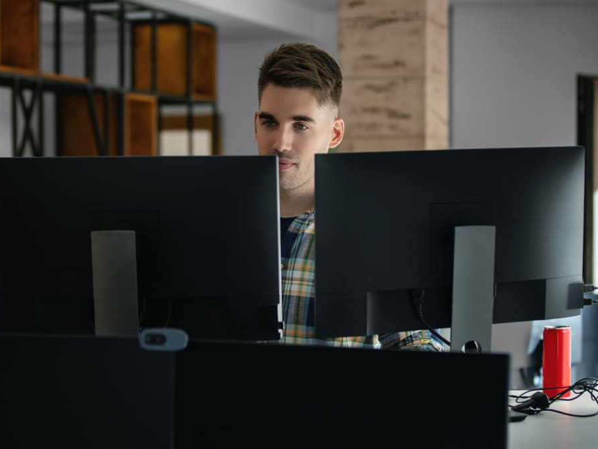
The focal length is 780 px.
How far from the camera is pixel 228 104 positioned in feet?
24.1

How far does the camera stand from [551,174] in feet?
5.19

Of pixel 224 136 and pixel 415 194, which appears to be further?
pixel 224 136

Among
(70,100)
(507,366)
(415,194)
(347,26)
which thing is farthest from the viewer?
(70,100)

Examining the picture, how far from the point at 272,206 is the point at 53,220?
41 cm

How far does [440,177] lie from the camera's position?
150cm

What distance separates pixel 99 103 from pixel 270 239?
12.9 feet

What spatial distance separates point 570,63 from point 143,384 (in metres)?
6.25

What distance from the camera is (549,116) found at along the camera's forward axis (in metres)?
6.46

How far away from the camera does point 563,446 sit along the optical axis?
155cm

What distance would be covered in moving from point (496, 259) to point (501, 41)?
5.38 metres

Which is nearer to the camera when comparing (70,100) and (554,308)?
(554,308)

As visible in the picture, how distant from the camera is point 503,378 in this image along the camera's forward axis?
83 centimetres

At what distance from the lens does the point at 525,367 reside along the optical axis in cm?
355

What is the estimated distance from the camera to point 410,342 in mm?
1812

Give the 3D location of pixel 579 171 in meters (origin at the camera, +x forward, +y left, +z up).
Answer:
(1.62, -0.58, 0.11)

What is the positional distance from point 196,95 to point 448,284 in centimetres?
456

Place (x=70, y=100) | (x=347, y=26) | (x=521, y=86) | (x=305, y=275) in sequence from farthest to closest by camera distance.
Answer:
(x=521, y=86), (x=70, y=100), (x=347, y=26), (x=305, y=275)

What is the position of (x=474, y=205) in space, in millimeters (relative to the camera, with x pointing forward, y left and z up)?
(1530, -341, 36)

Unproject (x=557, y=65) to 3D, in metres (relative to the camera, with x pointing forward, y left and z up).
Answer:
(6.48, -2.14, 1.31)

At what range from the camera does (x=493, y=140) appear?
6.55 meters

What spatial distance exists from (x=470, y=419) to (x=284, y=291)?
112 centimetres

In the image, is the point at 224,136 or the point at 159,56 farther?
the point at 224,136
